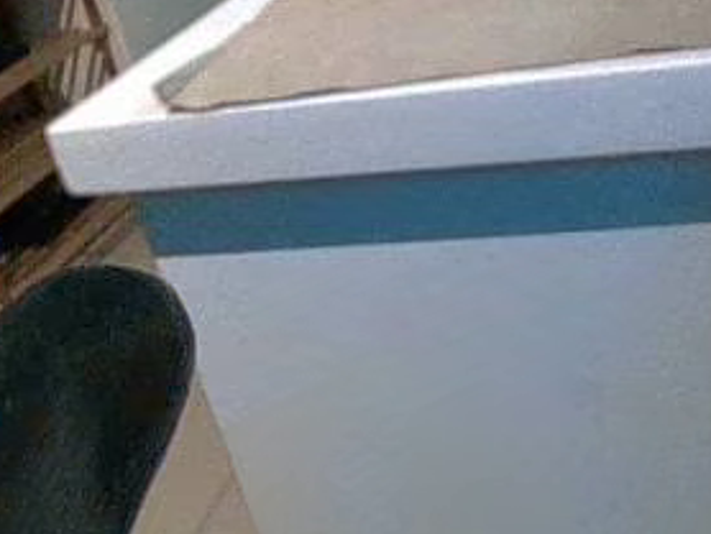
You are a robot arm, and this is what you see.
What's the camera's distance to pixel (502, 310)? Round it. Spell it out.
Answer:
Forty-six centimetres
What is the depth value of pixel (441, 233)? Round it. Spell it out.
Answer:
Forty-five centimetres
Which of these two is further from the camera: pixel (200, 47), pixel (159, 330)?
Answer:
Pixel (200, 47)
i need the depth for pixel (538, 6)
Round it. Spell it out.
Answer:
Forty-six centimetres
